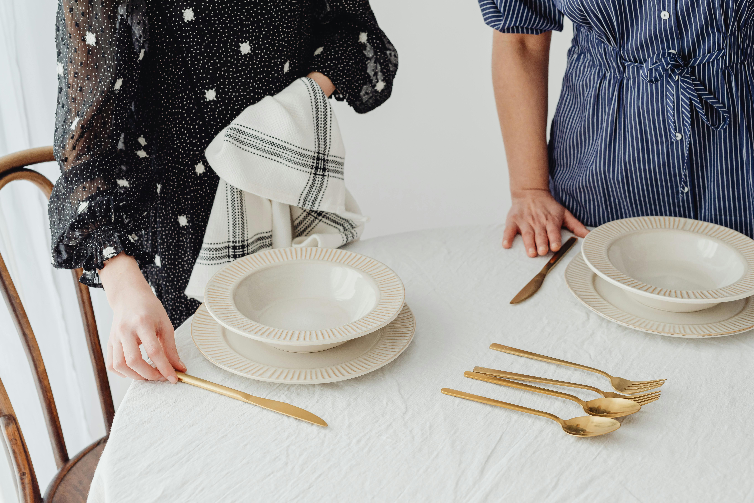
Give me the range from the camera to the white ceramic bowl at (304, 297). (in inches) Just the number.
43.0
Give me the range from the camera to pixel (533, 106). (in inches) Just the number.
57.6
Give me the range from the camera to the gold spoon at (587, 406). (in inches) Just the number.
36.3
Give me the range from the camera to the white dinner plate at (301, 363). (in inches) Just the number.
38.7
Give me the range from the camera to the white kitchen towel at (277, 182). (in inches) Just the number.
48.8
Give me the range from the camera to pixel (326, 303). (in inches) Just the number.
42.8
